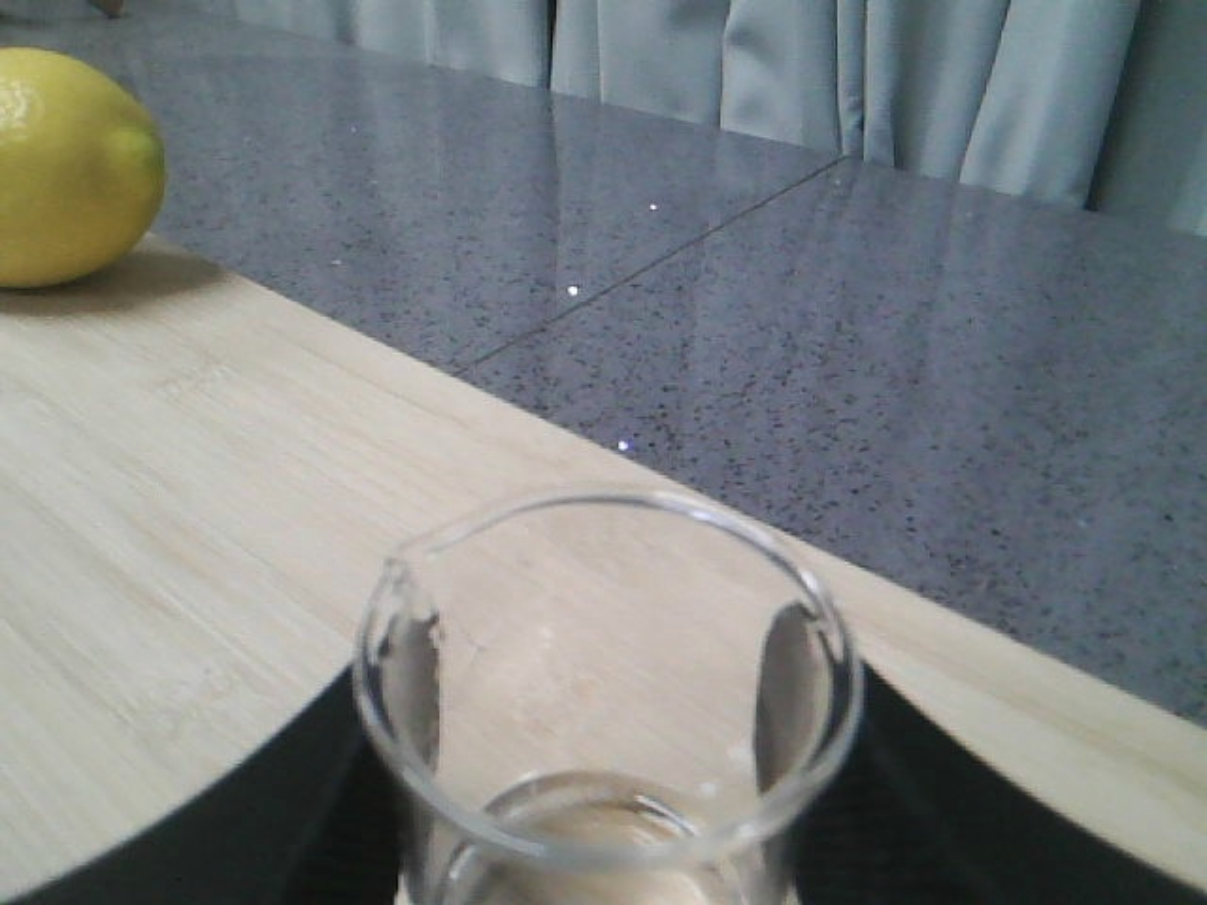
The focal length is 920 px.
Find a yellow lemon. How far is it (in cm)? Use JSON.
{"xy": [66, 166], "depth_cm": 24.7}
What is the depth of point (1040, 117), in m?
0.435
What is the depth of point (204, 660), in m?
0.163
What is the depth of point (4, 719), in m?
0.151
